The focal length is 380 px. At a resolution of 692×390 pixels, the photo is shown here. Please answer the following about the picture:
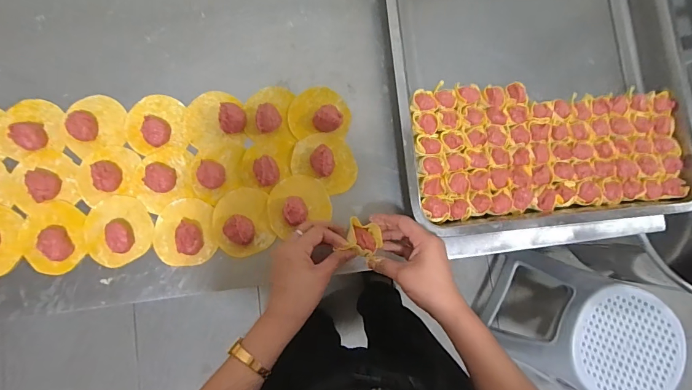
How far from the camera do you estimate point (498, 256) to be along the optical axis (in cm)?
128.2

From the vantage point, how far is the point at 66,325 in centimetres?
117.8

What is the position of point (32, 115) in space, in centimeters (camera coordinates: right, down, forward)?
(-40.0, -10.2, 48.2)

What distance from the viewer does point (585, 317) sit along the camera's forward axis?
84.9 centimetres

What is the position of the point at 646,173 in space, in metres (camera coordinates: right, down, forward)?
(0.398, -0.028, 0.499)

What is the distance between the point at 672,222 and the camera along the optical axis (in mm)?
1061

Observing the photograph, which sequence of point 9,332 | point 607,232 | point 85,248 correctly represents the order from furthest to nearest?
1. point 9,332
2. point 607,232
3. point 85,248

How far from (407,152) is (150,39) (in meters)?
0.376

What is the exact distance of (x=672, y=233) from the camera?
1057 millimetres

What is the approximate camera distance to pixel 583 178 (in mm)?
492

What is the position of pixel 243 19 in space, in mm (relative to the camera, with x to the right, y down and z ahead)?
(-142, -243, 522)

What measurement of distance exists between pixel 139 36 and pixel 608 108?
0.638 meters

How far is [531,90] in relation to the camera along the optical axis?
54.8 cm

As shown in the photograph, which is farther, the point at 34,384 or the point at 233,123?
the point at 34,384

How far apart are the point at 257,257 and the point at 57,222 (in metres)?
0.250

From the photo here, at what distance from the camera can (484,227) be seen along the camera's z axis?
0.455 m

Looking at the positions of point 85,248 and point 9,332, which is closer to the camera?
point 85,248

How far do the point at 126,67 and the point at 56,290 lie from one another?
297 millimetres

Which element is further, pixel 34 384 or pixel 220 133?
pixel 34 384

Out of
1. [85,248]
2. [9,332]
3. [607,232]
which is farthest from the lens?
[9,332]

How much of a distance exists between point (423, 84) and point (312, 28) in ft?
0.563

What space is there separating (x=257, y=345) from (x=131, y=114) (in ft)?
1.097

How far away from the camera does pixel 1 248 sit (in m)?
0.462
